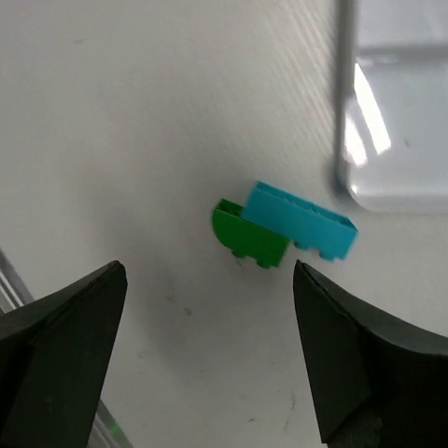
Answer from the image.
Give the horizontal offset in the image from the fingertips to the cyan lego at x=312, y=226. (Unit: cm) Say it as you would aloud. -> five centimetres right
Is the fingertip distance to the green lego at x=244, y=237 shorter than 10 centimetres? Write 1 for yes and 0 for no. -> 1
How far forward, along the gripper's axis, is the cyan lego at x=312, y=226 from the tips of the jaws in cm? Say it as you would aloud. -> five centimetres
